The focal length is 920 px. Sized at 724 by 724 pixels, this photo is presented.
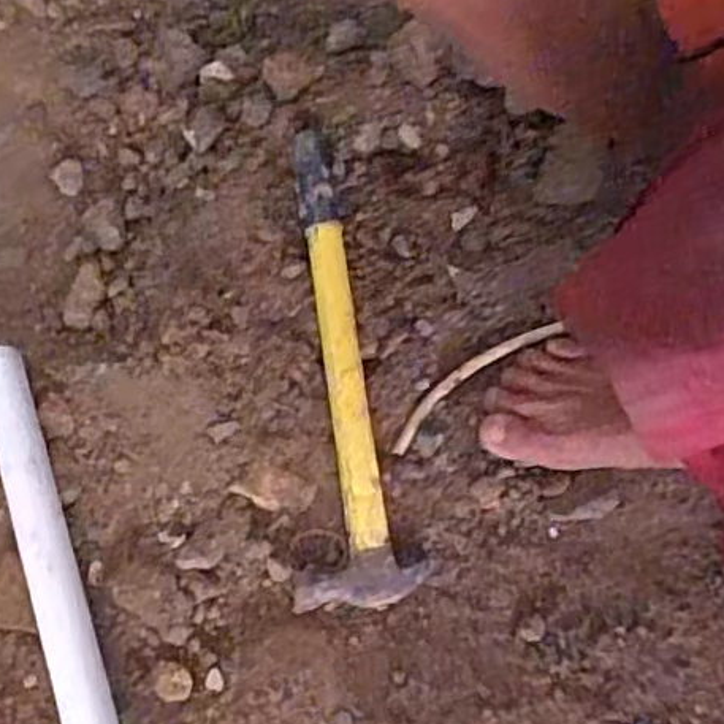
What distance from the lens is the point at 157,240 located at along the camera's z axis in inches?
26.85

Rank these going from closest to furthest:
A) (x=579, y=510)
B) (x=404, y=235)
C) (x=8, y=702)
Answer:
1. (x=8, y=702)
2. (x=579, y=510)
3. (x=404, y=235)

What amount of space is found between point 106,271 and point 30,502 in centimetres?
18.9

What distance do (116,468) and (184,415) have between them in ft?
0.195

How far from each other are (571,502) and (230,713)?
0.875 feet

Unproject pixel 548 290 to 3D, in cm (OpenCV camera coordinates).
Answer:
(13.8, -5.2, 68.2)

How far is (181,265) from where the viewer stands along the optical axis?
65.1 cm

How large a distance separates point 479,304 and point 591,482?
0.499ft

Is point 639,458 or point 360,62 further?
point 360,62

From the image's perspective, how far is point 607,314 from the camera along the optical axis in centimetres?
65.6

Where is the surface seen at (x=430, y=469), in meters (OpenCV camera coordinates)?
(0.047, 0.074, 0.631)

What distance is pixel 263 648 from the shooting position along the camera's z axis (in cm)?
59.2

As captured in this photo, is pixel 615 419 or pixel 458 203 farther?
pixel 458 203

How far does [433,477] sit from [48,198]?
0.380 m

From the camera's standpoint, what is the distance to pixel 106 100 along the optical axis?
75.8 centimetres

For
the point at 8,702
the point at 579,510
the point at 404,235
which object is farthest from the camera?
the point at 404,235

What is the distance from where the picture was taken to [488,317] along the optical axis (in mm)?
677

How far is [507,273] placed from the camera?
0.691 metres

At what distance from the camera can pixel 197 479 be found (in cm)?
61.3

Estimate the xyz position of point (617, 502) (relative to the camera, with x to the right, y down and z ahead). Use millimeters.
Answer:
(176, 97, 632)

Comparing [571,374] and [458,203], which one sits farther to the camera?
[458,203]

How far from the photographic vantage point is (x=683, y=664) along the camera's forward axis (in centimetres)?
59.4

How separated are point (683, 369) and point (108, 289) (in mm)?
523
